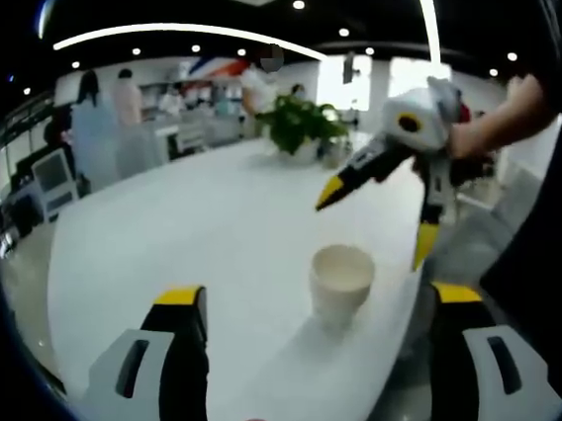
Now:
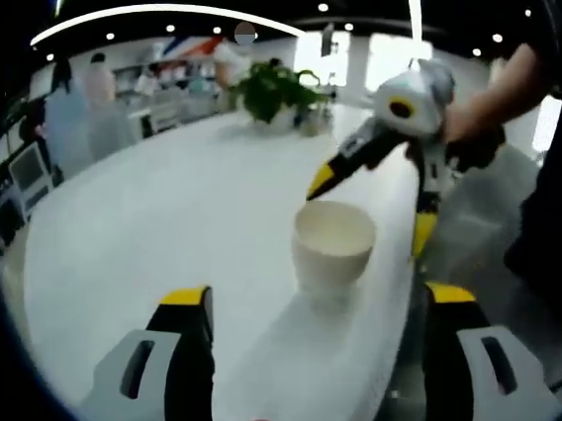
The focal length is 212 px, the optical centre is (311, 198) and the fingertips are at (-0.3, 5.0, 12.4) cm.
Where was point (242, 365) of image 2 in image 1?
[255, 375]
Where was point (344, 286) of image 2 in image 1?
[349, 313]
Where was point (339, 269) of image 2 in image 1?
[345, 300]
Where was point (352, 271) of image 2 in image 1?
[356, 301]
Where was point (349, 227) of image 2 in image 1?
[355, 268]
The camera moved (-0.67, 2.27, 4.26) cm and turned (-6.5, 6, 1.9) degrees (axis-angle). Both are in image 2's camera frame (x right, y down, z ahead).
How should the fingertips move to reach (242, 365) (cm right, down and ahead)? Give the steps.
Same point in image 1: (255, 375)
Lens distortion: too large to triangulate
Estimated depth: about 15.3 cm
Right of the camera: about -6.8 cm
Down from the camera: about 16.6 cm
Offset = (right, down, depth) - fingertips = (-6.8, 16.6, 15.3) - (-0.3, 5.0, 12.4) = (-6.5, 11.6, 2.9) cm
Would the fingertips close on that exact spot? no
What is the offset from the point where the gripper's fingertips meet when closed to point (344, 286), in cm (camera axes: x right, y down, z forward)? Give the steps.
Same point in image 1: (349, 313)
Lens distortion: too large to triangulate
Estimated depth: about 17.5 cm
Right of the camera: about 3.0 cm
Down from the camera: about 7.8 cm
Offset = (right, down, depth) - fingertips = (3.0, 7.8, 17.5) - (-0.3, 5.0, 12.4) = (3.3, 2.8, 5.1) cm
Would the fingertips close on that exact spot? no
